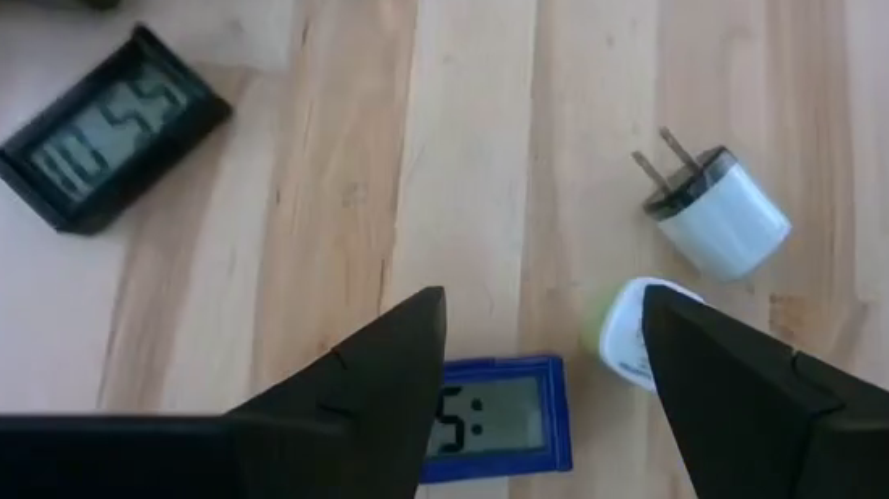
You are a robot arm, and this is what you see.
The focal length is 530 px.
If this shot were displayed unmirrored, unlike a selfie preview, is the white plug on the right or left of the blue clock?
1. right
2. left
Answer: 1.
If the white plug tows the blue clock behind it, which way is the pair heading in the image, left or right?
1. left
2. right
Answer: 2.
